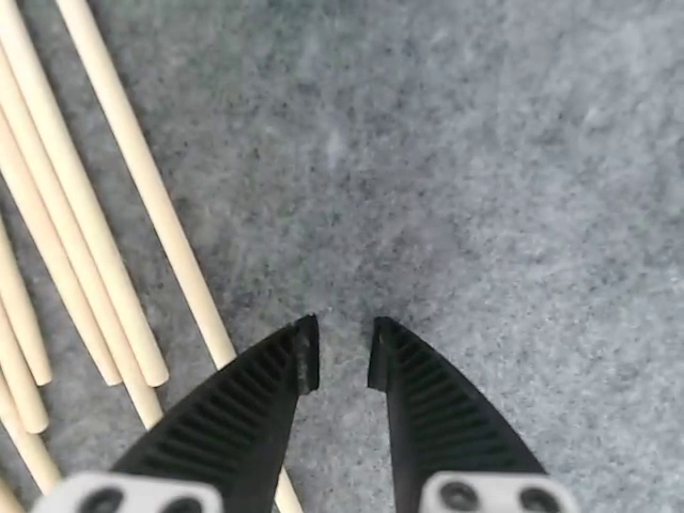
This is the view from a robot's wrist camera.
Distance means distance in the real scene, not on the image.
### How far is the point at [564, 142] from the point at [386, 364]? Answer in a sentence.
The point at [564, 142] and the point at [386, 364] are 6.5 centimetres apart.

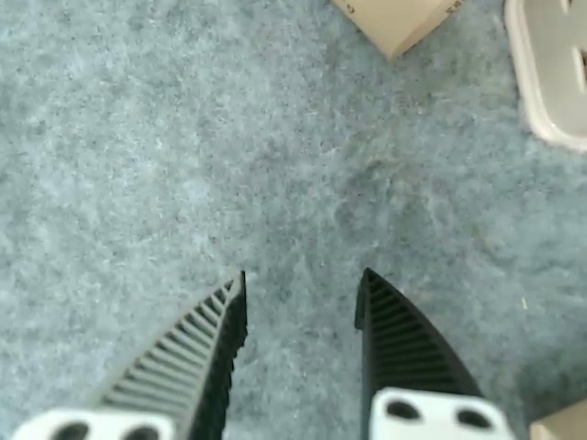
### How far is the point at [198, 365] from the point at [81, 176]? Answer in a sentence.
The point at [198, 365] and the point at [81, 176] are 10.4 centimetres apart.

